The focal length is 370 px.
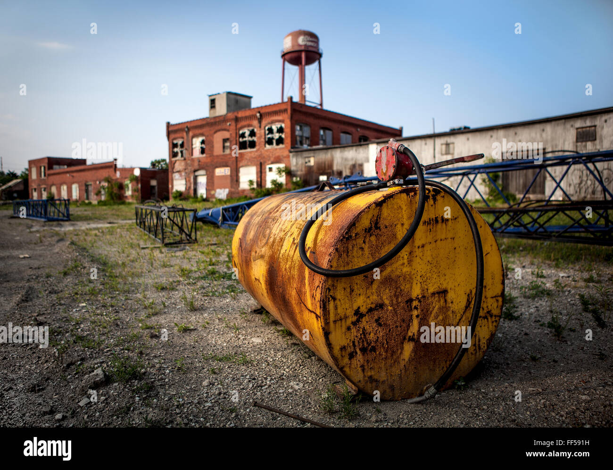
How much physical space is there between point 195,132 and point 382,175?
1206 inches

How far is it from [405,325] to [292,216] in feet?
4.46

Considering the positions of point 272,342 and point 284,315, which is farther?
point 272,342

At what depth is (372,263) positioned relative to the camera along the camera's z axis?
7.47ft

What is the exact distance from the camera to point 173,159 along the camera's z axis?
32469mm

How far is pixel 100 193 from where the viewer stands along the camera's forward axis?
38.8 metres

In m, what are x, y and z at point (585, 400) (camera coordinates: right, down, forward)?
(2.05, 1.21, 2.69)

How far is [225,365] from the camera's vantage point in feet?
11.0

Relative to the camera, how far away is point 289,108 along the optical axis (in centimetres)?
2527

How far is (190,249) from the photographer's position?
9398 mm

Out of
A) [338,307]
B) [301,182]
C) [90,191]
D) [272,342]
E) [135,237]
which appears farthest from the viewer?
[90,191]

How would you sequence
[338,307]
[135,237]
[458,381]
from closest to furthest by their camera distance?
[338,307] → [458,381] → [135,237]

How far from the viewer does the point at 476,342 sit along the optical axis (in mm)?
2994

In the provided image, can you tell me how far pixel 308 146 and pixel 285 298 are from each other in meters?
24.1

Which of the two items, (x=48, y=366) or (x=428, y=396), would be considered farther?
(x=48, y=366)

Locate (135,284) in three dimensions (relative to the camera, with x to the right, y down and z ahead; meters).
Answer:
(-2.84, 0.83, 6.10)

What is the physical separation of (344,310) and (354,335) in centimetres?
21

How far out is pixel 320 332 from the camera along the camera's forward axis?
2498mm

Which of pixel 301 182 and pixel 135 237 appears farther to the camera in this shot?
pixel 301 182

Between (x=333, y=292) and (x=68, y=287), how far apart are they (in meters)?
5.22

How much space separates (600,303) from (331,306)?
4.32 metres

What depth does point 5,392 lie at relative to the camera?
2838 millimetres

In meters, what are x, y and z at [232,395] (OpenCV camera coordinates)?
(-0.57, 1.24, 2.84)
